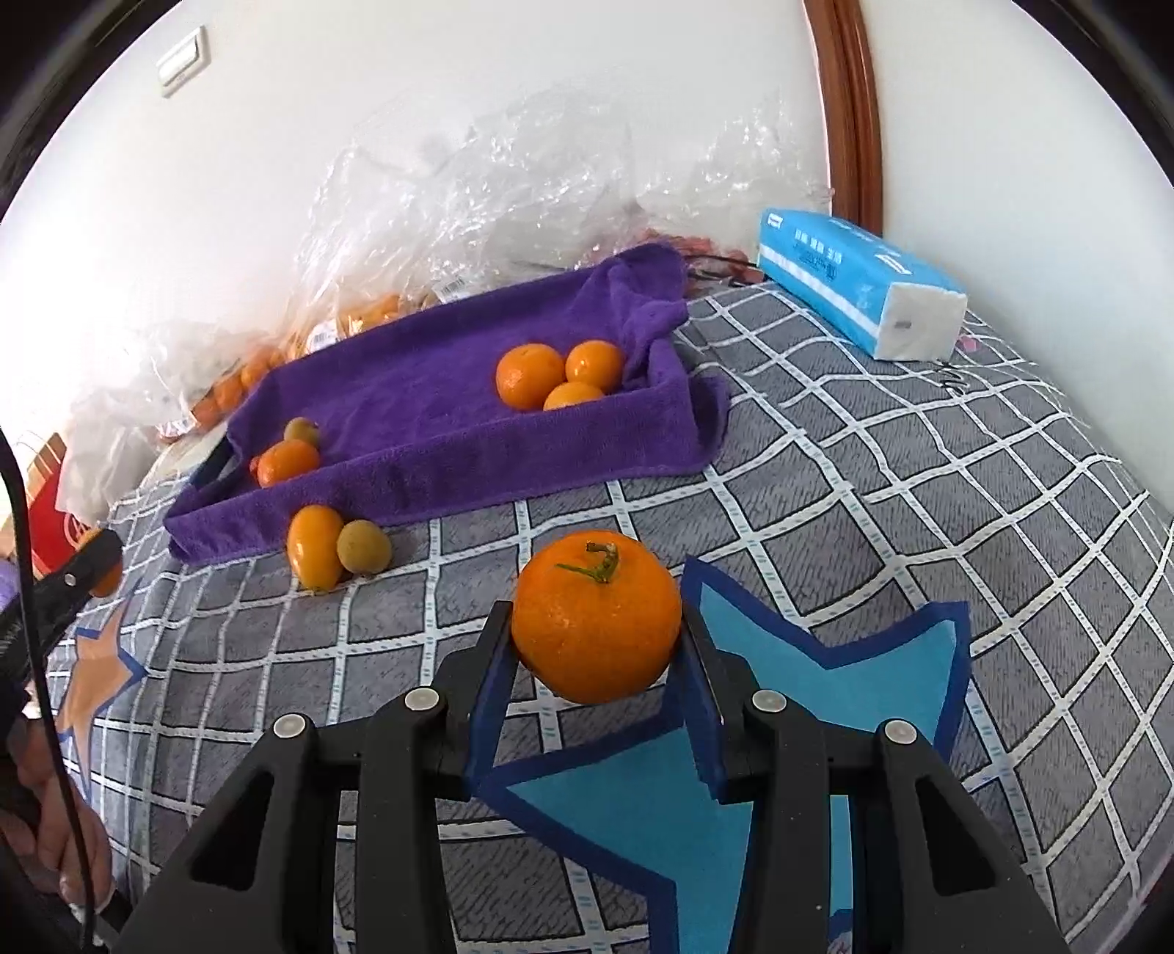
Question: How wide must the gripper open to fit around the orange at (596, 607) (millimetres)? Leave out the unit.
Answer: 41

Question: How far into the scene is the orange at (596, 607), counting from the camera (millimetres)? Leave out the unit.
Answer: 96

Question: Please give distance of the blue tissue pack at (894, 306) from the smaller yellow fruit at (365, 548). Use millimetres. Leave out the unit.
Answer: 301

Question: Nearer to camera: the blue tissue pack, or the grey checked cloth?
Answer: grey checked cloth

